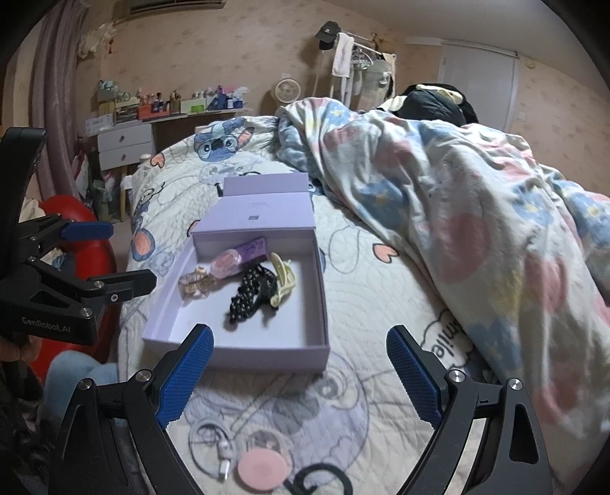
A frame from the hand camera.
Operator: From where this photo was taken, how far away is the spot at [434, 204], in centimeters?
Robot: 37.9
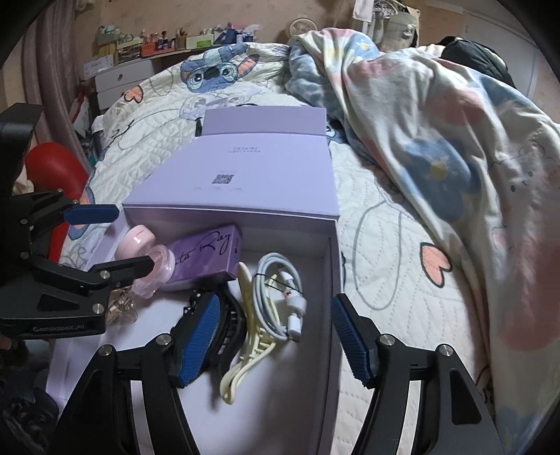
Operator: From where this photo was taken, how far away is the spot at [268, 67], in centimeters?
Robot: 52.2
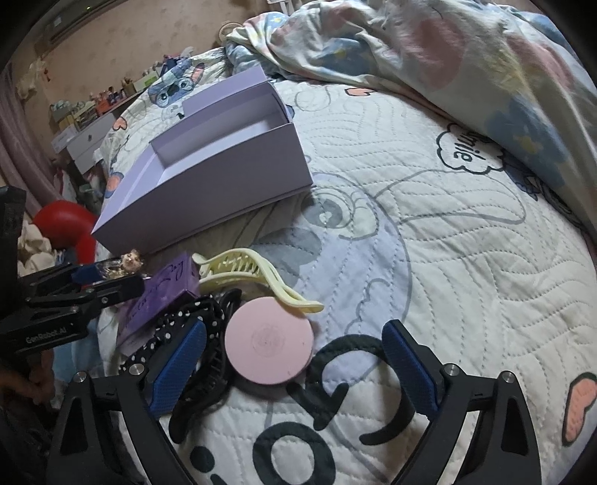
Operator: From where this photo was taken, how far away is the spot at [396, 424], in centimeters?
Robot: 8.8
